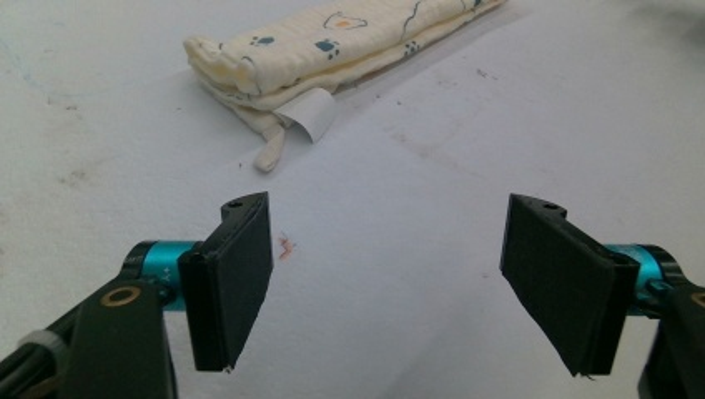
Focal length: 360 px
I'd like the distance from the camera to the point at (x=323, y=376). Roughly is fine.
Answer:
127 mm
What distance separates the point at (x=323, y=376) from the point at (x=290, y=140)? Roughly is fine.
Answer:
121 mm
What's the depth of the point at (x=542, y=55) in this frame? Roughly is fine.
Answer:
281 mm
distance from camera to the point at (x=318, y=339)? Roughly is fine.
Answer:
135 mm
